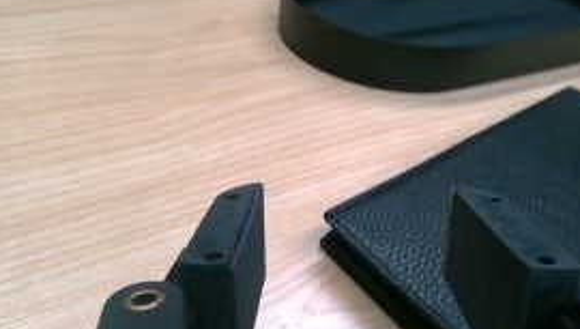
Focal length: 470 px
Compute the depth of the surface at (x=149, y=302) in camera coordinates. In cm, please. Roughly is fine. 7
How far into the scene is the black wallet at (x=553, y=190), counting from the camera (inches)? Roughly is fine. 7
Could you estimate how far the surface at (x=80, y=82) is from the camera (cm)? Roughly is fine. 25
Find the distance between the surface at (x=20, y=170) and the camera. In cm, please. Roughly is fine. 20
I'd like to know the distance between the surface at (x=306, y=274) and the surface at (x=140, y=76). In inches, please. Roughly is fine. 6
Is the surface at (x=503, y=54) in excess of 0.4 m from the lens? No.
